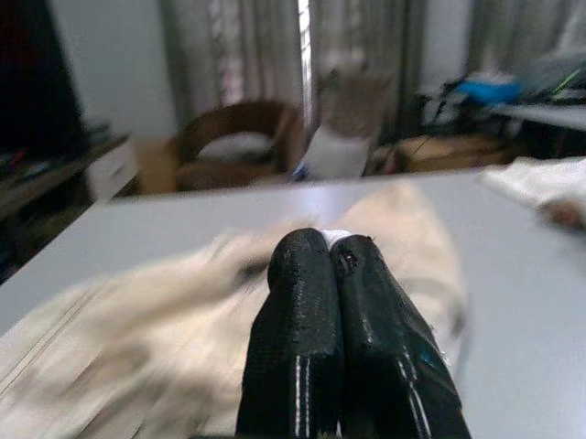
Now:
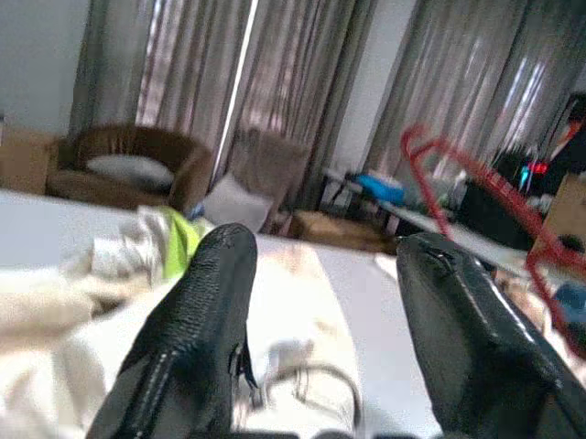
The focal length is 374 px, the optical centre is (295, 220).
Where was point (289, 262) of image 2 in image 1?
[389, 200]
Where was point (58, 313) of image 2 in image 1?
[209, 283]
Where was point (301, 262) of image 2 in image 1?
[401, 197]
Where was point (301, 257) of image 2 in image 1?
[401, 192]
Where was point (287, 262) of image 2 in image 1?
[387, 200]
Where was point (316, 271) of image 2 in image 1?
[416, 202]
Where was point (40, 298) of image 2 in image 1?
[195, 275]
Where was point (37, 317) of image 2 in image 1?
[197, 288]
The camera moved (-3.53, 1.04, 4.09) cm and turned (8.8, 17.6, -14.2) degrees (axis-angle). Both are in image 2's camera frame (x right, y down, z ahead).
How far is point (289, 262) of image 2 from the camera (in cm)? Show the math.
Same point in image 1: (389, 200)
Lens distortion: small
Corrected for the turn = (389, 200) rotated by (-8.8, -17.6, 14.2) degrees = (268, 266)
Disparity in x = 268 - 289 = -21 px
Pixels from centre = 268 - 295 = -27 px
Depth = (focal length * move right - pixels from centre * move ahead) / disparity = (374 * (-3.53) - (-27) * 4.09) / (-21) = (-1320.22 - (-110.43)) / (-21) = -1209.79 / (-21) = 57.6 cm
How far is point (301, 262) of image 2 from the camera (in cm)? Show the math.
Same point in image 1: (401, 197)
Lens distortion: small
Corrected for the turn = (401, 197) rotated by (-8.8, -17.6, 14.2) degrees = (280, 266)
Disparity in x = 280 - 301 = -21 px
Pixels from centre = 280 - 295 = -15 px
Depth = (focal length * move right - pixels from centre * move ahead) / disparity = (374 * (-3.53) - (-15) * 4.09) / (-21) = (-1320.22 - (-61.35)) / (-21) = -1258.87 / (-21) = 59.9 cm
